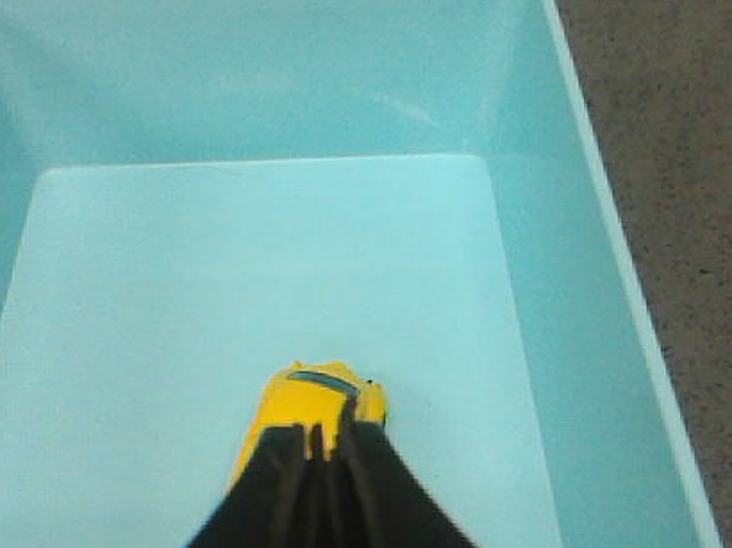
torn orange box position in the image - torn orange box not visible
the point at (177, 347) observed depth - 14.0 in
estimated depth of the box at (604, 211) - 10.8 in
